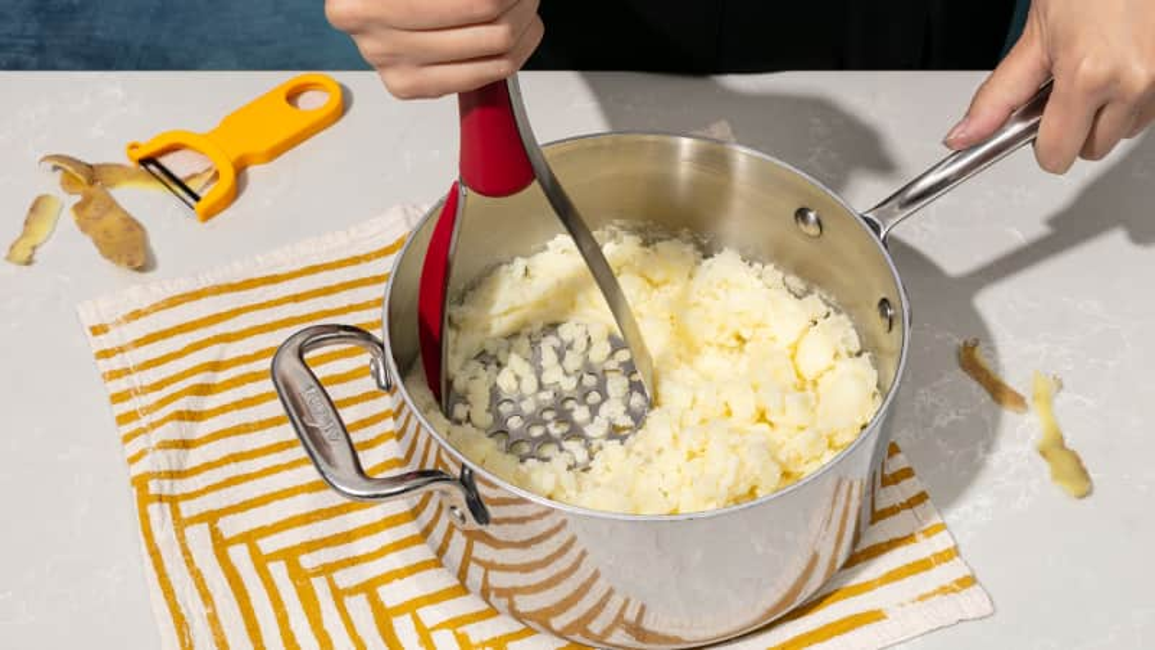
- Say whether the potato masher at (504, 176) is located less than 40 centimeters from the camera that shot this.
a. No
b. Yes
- a
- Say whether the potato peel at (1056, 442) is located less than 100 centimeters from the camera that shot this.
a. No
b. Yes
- b
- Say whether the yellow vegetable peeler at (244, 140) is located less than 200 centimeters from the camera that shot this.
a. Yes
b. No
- a
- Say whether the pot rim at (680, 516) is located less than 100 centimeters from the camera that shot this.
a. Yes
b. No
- a
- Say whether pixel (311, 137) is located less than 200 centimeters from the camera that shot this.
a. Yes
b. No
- a
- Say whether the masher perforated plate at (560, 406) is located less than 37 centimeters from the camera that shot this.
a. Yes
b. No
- b
